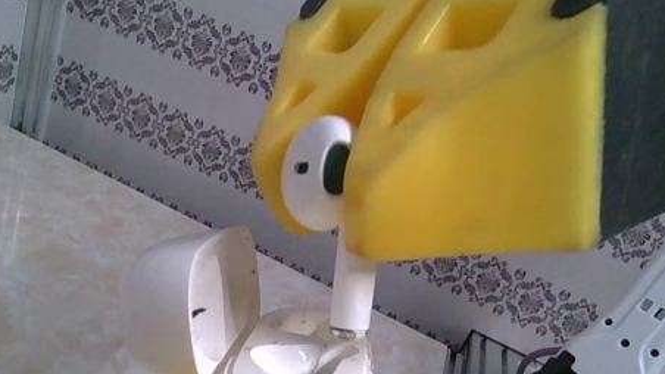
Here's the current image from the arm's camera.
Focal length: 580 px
Q1. If this image were a map with north pointing up, which of the white earbud at (319, 147) or the lid would lie further north?
A1. The white earbud

Q2. Poking the lid so it drifts away from the white earbud at (319, 147): right or left side, as the camera sees it?
A2. Right

Q3. Measured horizontally, which side edge of the photo is a shorter distance from the lid: left or right?
A3. Left

